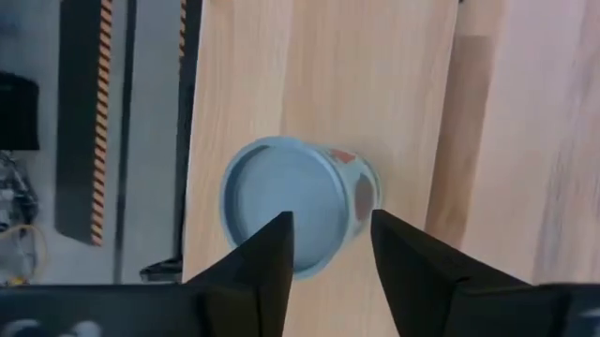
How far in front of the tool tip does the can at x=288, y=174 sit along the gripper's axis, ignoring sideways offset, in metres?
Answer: 0.037 metres
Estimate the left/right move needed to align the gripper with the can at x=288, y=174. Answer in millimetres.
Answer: 17 millimetres to the left
